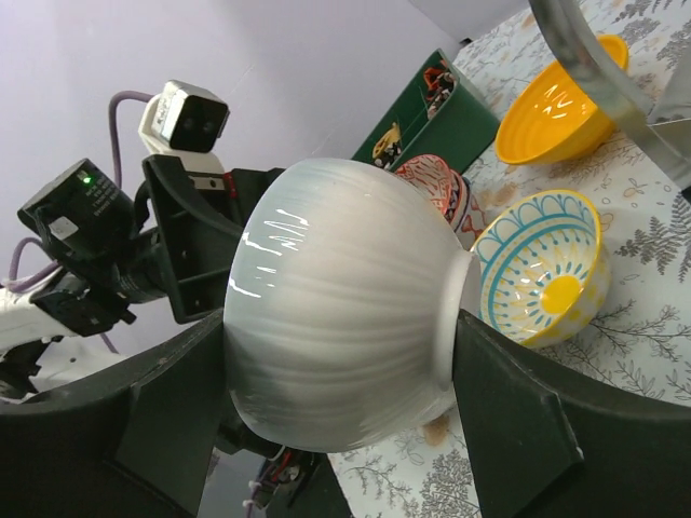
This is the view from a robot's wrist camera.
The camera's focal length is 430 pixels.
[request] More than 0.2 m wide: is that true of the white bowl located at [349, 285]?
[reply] no
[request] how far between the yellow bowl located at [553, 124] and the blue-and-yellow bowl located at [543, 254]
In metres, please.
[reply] 0.152 m
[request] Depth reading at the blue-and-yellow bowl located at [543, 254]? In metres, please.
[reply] 0.327 m
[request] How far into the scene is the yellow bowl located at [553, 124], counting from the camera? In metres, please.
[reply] 0.401 m
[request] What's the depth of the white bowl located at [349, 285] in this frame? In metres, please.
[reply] 0.122 m
